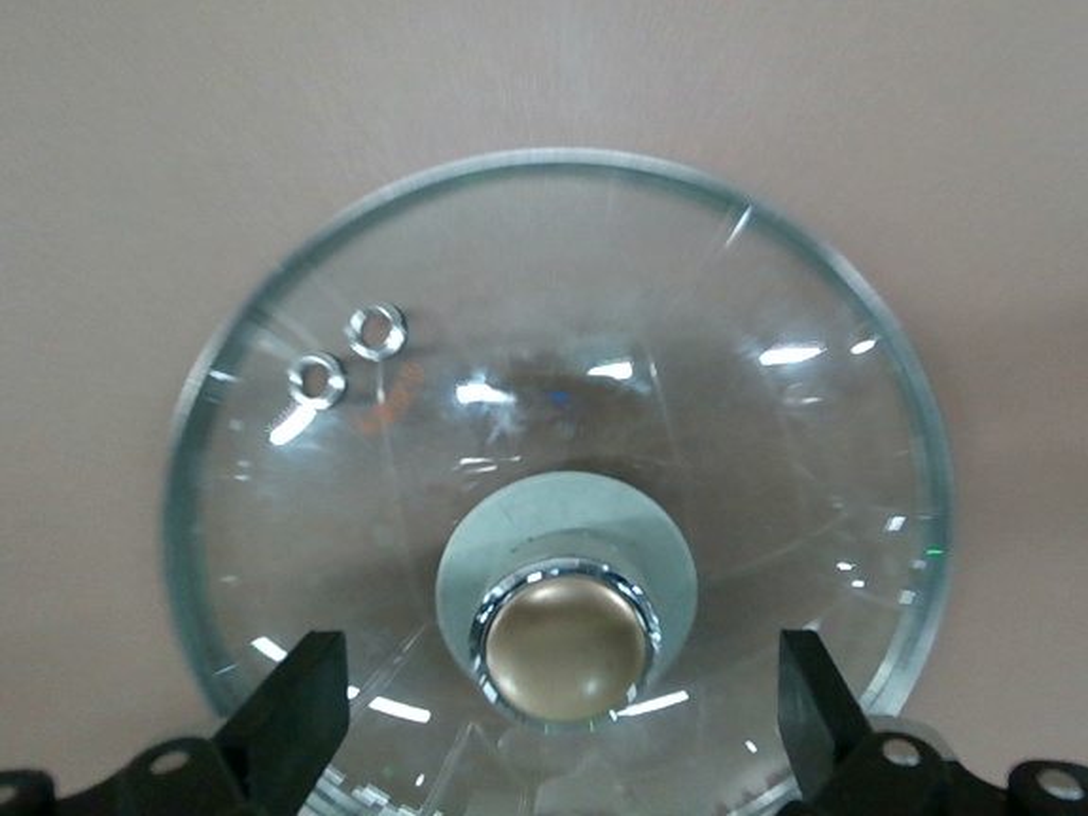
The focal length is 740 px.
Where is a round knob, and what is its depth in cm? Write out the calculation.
Position in the image: (564, 646)
Opposite edges: (487, 648), (648, 648)
Size in the image = 648 − 487 = 161 px
True size ≈ 3.8 cm
Depth = focal length × true size ÷ size in the image = 740 × 3.8 ÷ 161 = 17.5 cm
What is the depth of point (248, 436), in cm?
21.3
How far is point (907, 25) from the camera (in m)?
0.21
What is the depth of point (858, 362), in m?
0.22
